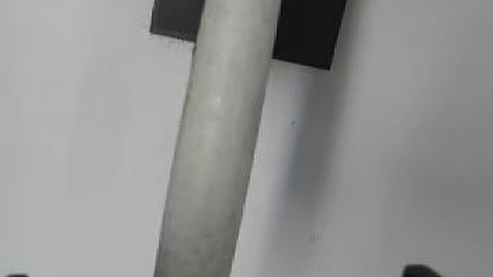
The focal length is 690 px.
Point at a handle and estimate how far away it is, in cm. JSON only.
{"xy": [238, 33], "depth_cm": 16.2}
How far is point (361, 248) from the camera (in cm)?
32.7
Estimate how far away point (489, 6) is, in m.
0.295
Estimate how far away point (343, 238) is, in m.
0.326
